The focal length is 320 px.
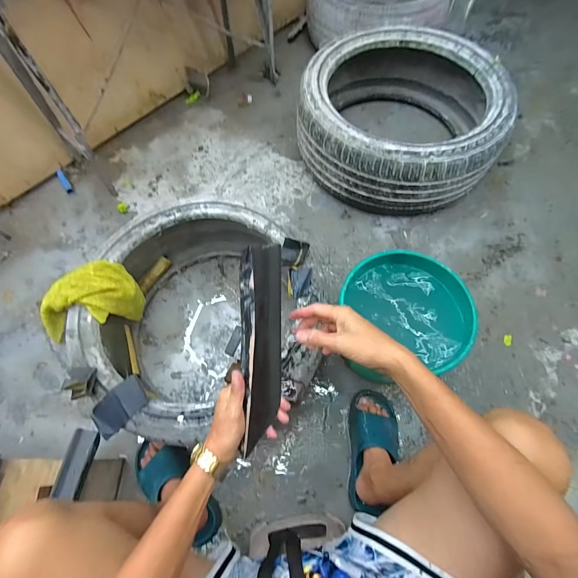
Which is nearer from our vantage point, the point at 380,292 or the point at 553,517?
the point at 553,517

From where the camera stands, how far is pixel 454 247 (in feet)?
3.302

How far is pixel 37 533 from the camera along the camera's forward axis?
0.347 meters

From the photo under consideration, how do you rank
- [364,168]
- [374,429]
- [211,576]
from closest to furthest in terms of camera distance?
[211,576] < [374,429] < [364,168]

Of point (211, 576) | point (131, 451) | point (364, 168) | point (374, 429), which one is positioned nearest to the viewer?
point (211, 576)

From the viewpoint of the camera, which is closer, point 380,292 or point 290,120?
point 380,292

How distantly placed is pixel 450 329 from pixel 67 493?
31.52 inches

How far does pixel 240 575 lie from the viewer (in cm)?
46.6

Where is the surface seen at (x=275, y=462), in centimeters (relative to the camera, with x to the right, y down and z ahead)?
(-3.4, 42.1, 76.6)

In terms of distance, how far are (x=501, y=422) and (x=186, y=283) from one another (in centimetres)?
84.6

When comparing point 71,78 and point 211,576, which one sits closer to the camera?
point 211,576

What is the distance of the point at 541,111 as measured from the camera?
3.722 ft

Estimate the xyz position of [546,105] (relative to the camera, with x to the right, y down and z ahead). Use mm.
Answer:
(918, -653, 1123)

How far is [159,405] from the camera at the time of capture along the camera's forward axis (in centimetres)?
62.1

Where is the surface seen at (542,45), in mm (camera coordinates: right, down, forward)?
(1039, -995, 1290)

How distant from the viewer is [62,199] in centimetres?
109.7

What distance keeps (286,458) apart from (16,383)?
2.453ft

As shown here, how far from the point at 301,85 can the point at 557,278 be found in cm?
96.6

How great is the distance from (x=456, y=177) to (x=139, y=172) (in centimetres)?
106.2

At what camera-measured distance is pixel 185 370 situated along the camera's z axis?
867 millimetres

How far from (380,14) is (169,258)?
1197 millimetres

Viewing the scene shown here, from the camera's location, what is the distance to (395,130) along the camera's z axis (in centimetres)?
118.0

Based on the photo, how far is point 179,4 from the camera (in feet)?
3.666
